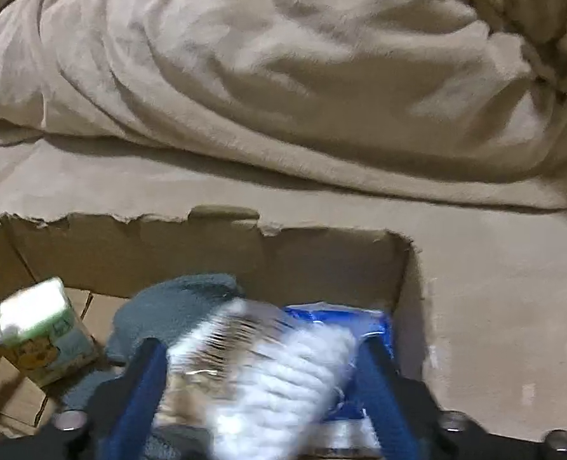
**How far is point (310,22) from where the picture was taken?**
25.0 cm.

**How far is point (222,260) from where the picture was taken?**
20.2 cm.

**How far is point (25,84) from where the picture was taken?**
36.1 cm.

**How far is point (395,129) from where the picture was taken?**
27.0 cm.

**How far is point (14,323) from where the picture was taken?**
15.0 cm.

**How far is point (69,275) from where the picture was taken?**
23.4 cm.

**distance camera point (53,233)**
21.2 cm.

